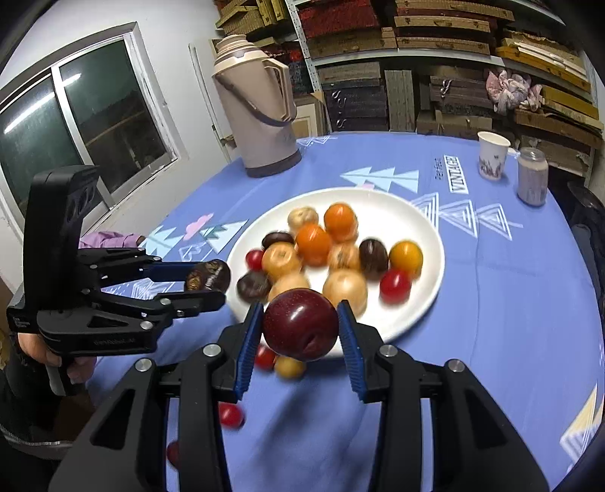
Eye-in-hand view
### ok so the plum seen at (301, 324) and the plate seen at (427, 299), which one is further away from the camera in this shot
The plate

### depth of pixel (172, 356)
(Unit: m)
0.237 meters

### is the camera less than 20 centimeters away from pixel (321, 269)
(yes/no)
No

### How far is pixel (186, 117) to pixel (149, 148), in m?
0.320 meters

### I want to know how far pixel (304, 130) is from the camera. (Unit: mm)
1342 millimeters

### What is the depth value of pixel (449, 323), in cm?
18.5 centimeters

